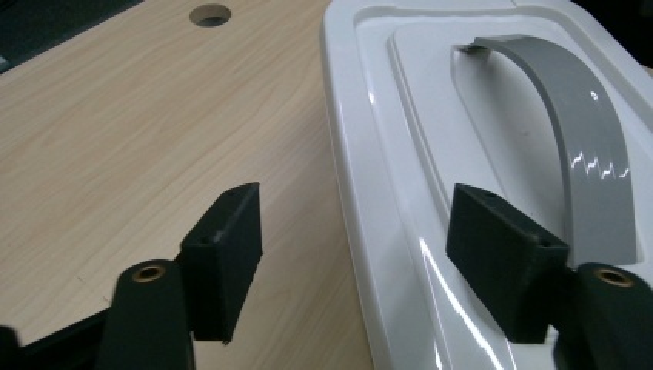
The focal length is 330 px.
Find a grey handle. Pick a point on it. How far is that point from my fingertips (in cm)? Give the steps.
Where the fingertips would meet: pixel (356, 204), depth ≈ 11.2 cm
Grey handle: pixel (599, 215), depth ≈ 13.8 cm
Forward = object depth - fingertip depth = 13.8 - 11.2 = 2.6 cm
Right of the fingertips ≈ 10.4 cm
Down from the fingertips ≈ 0.6 cm
Total distance = sqrt(forward^2 + right^2 + down^2) = sqrt(2.6^2 + 10.4^2 + 0.6^2) = 10.7 cm
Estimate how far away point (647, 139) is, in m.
0.175
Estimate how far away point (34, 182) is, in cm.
27.2
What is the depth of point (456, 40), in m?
0.196
